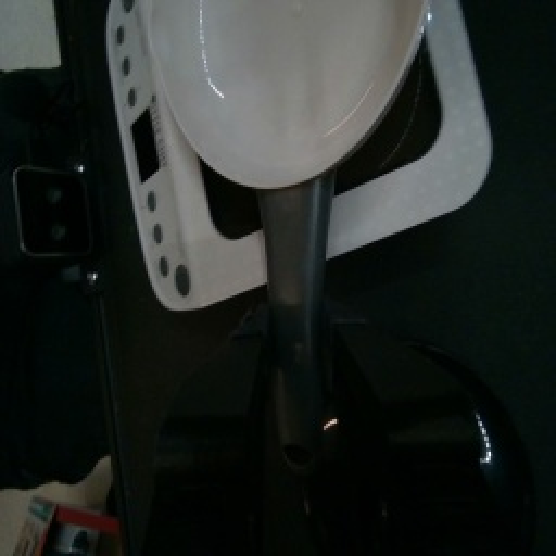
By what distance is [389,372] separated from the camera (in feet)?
0.286

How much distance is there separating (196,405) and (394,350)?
0.055 meters

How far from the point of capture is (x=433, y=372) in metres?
0.086

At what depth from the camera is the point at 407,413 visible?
74mm

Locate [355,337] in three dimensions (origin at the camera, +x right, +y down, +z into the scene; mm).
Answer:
(24, 14, 107)

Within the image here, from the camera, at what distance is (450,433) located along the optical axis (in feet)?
0.235

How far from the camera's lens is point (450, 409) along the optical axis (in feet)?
0.242

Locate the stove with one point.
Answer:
[153,174]

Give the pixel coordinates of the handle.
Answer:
[302, 283]

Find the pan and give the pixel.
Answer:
[294, 79]

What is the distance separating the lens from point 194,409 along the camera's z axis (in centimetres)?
8.0

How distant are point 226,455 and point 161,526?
16 millimetres

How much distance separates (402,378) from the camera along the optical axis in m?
0.084

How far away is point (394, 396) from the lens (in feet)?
0.259

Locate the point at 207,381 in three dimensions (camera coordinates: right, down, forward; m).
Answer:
(-0.019, 0.020, 0.090)
